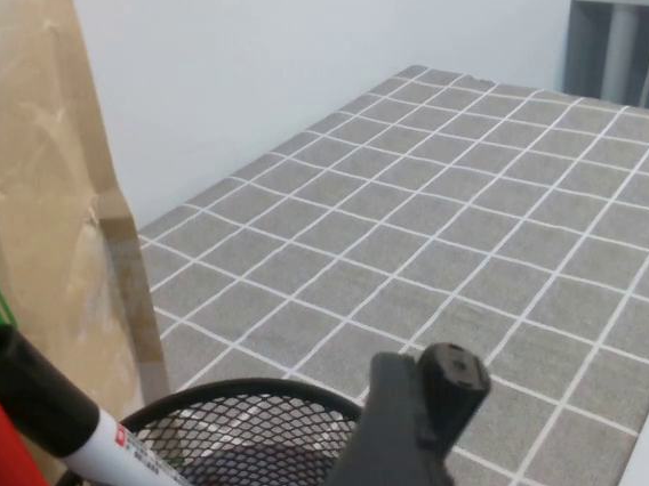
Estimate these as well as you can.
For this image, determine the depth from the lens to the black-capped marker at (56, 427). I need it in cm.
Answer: about 14.8 centimetres
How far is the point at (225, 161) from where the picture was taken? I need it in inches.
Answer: about 21.2 inches
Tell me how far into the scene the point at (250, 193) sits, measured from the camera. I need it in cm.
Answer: about 51.4 centimetres
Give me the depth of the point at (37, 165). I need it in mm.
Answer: about 174 millimetres
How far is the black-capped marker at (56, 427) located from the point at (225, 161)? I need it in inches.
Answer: about 15.9 inches
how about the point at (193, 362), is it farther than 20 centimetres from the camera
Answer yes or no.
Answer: yes
